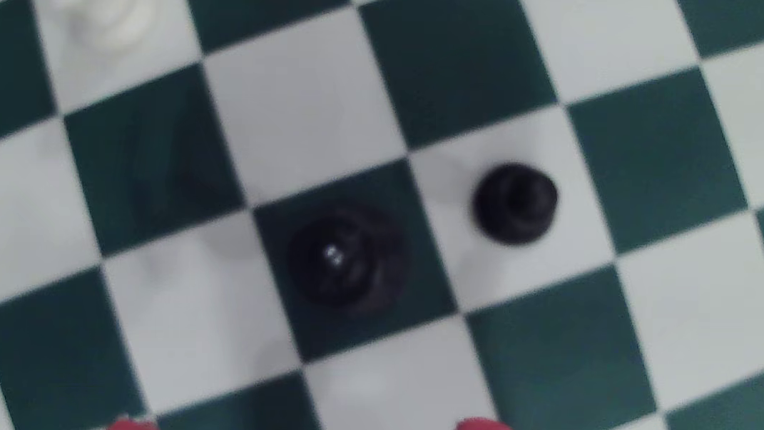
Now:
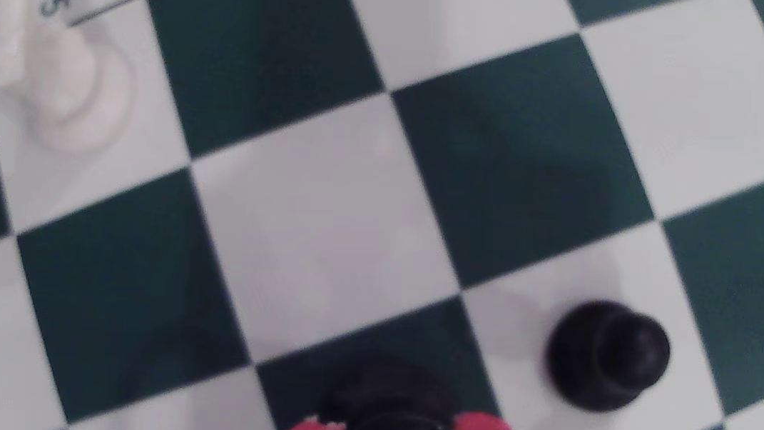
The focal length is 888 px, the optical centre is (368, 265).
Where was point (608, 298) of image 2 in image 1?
[520, 161]
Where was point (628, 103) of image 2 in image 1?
[540, 16]
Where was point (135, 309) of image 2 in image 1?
[158, 169]
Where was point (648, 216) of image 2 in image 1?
[554, 101]
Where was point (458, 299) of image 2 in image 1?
[405, 160]
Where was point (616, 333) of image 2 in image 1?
[516, 184]
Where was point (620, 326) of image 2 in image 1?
[520, 179]
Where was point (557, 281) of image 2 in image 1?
[481, 147]
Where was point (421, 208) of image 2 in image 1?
[378, 92]
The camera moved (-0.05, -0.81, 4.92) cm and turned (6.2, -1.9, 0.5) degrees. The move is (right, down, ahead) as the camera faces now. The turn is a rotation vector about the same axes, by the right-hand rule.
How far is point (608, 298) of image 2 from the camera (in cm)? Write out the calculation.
In image 1: (520, 161)
Lens distortion: too large to triangulate
Depth by eye ≈ 14.9 cm
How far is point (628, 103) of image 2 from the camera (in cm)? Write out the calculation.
In image 1: (540, 16)
Lens distortion: too large to triangulate
Depth by eye ≈ 15.3 cm
